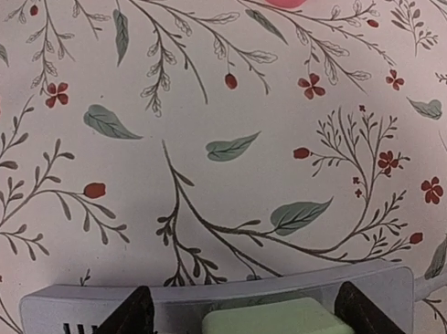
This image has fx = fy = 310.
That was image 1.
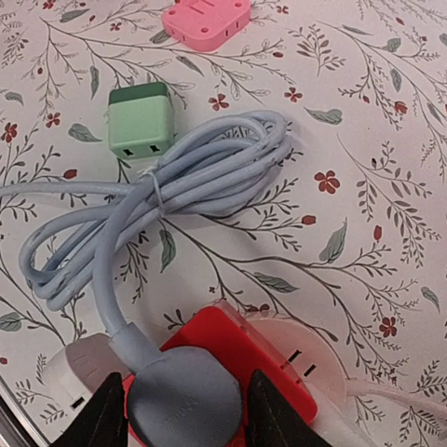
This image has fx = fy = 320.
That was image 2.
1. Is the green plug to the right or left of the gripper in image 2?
left
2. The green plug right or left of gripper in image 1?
right
